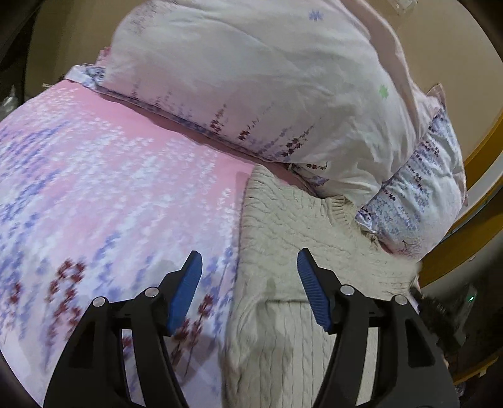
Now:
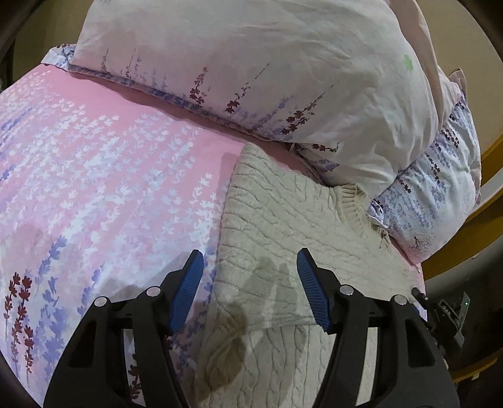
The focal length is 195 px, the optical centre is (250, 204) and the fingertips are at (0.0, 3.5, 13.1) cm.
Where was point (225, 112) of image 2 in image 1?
[237, 139]
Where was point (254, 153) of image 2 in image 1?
[262, 172]
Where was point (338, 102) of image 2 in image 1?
[326, 129]
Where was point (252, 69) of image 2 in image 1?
[261, 107]
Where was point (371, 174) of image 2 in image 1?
[356, 186]
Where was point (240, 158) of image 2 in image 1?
[252, 176]
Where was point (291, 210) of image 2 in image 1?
[292, 215]
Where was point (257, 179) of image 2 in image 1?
[266, 192]
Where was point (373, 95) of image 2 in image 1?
[353, 122]
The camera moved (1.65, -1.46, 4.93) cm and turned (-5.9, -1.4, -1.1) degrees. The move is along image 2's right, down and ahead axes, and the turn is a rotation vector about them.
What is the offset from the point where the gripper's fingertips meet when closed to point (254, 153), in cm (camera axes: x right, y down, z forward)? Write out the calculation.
Same point in image 1: (262, 172)
Lens distortion: small
Corrected for the turn = (262, 172) rotated by (5.9, 1.4, 1.1) degrees = (268, 151)
Parallax in x = 268 - 254 = 14 px
Pixels from centre = 268 - 250 = 18 px
Depth = (focal length * move right - pixels from centre * move ahead) / parallax = (195 * 1.65 - 18 * 4.93) / 14 = (321.75 - 88.74) / 14 = 233.01 / 14 = 16.6 cm
Right of the camera = (x - centre x) * depth / focal length = (254 - 250) * 16.6 / 195 = 0.3 cm
Down from the camera = (y - centre y) * depth / focal length = (153 - 204) * 16.6 / 195 = -4.3 cm
From the fingertips = (right, down, depth) - fingertips = (0.3, -4.3, 16.6) - (0.0, 3.5, 13.1) = (0.3, -7.8, 3.5) cm
Would the fingertips close on that exact spot? no
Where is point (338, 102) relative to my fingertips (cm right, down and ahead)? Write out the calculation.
Same point in image 1: (326, 129)
Lens distortion: too large to triangulate
Depth by eye ~ 15.2 cm
Right of the camera ~ 8.3 cm
Down from the camera ~ -9.7 cm
From the fingertips = (right, down, depth) - fingertips = (8.3, -9.7, 15.2) - (0.0, 3.5, 13.1) = (8.3, -13.2, 2.1) cm
Would the fingertips close on that exact spot? no
